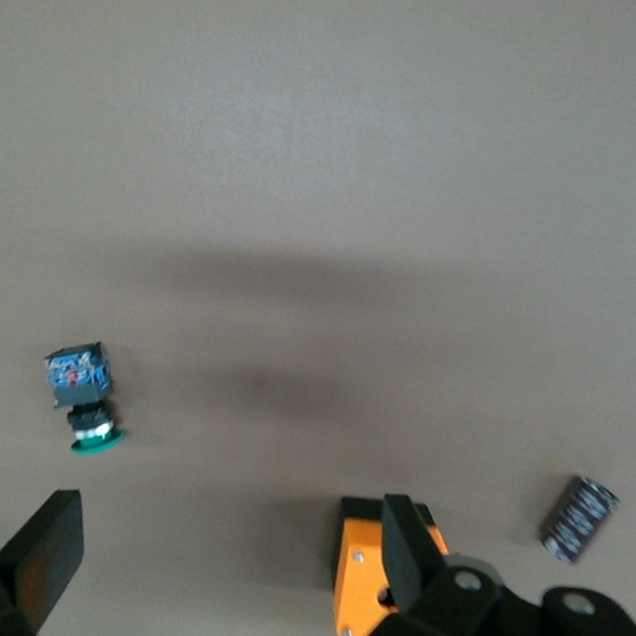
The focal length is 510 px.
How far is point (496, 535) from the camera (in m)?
0.42
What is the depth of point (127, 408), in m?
0.40
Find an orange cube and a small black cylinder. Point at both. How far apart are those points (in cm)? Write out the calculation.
Orange cube: at (367, 583), depth ~ 36.1 cm
Small black cylinder: at (577, 520), depth ~ 38.8 cm
Difference in the image plane ~ 16.9 cm
Depth difference = 38.8 - 36.1 = 2.7 cm
Distance = sqrt(difference in the image plane**2 + depth difference**2) = sqrt(16.9**2 + 2.7**2) = 17.1 cm
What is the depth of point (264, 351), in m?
0.39
